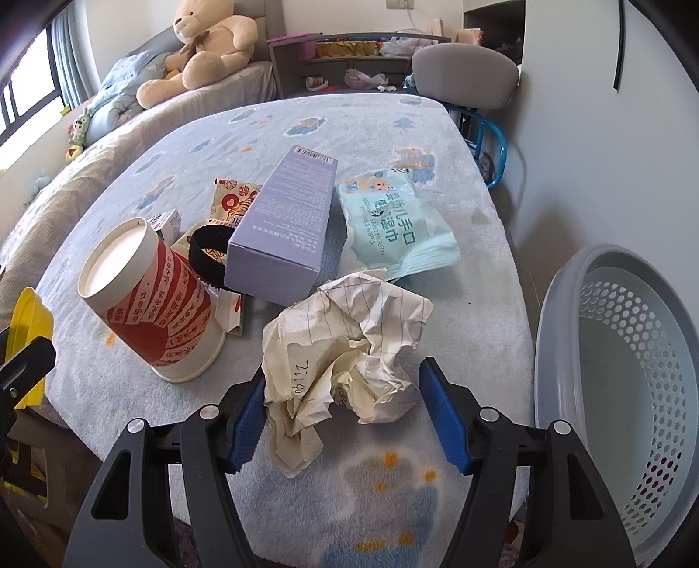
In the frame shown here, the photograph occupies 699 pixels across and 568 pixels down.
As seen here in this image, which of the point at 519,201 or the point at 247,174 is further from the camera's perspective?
the point at 519,201

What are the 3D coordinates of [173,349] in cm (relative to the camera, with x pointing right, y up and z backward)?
(-9.3, -3.0, -11.7)

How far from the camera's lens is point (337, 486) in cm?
10.0

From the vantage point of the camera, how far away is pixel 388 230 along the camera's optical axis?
0.486 feet

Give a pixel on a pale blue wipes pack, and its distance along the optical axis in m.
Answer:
(396, 227), 0.148 m

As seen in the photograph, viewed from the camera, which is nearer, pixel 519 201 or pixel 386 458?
pixel 386 458

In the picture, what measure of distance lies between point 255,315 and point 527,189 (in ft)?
2.735

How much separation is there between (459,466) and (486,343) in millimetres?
89

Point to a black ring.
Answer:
[206, 260]

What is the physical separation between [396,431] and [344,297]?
6.8 cm

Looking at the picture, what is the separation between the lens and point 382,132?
30.9cm

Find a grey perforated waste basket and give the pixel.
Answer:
[621, 372]

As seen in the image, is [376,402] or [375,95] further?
[375,95]

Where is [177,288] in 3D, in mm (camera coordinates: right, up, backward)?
(-85, 2, -113)

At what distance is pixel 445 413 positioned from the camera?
0.081 meters

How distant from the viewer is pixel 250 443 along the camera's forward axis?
0.244 feet

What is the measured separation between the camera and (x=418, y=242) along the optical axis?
5.83 inches

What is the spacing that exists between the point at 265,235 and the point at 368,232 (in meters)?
0.059

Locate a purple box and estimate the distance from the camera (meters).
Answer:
(284, 227), 0.126 meters

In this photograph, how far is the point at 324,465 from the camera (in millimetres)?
106

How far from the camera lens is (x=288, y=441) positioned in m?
0.094

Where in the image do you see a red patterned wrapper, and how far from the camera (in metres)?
(232, 199), 0.209 metres
